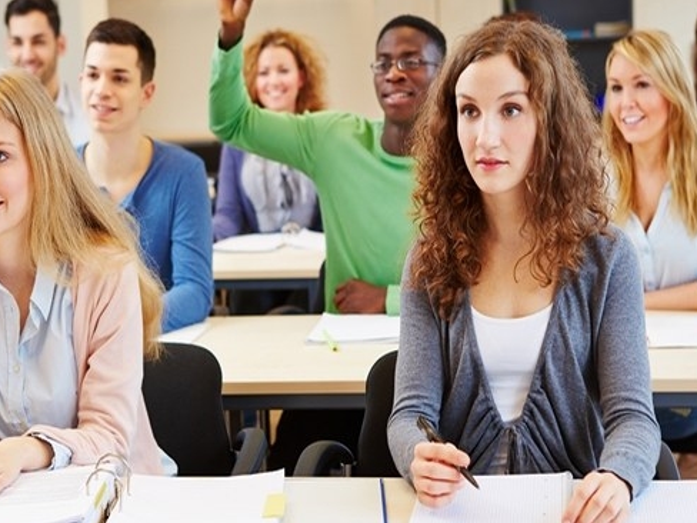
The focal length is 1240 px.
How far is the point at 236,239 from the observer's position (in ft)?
15.8

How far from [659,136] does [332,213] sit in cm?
90

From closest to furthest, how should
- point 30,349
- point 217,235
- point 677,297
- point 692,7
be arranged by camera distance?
point 30,349, point 677,297, point 217,235, point 692,7

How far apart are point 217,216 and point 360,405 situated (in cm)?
260

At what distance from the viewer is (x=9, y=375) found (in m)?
2.16

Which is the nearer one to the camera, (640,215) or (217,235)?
(640,215)

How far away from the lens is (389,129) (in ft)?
11.2

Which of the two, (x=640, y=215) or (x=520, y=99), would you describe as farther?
(x=640, y=215)

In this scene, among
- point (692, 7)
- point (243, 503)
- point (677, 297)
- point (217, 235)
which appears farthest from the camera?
point (692, 7)

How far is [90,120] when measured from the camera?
3.44 meters

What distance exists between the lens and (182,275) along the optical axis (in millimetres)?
3309

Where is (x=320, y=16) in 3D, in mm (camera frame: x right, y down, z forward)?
(-191, -1676, 8444)

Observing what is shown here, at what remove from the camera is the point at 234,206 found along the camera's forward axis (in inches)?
201

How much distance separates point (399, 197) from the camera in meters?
3.40

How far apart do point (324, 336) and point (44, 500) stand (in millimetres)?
1286

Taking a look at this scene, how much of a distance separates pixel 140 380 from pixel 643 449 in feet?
2.85

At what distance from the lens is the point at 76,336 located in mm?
2173

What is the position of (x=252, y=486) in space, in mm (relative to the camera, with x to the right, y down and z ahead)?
(-149, 348, 1910)

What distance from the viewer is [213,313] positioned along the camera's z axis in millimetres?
4760

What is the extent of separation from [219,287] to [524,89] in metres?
2.32

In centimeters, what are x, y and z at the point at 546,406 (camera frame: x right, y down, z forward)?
(33, 24, 207)

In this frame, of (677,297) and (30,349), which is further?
(677,297)

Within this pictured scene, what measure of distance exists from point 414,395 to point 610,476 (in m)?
0.41
